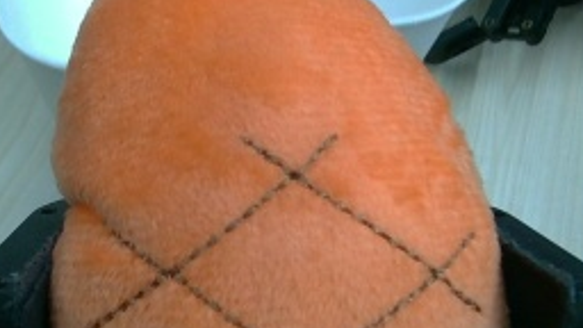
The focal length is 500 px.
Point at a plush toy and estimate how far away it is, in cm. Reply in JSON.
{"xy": [278, 315], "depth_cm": 6.2}
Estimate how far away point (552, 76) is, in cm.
34.7
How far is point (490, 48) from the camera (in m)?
0.355
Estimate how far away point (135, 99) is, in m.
0.072
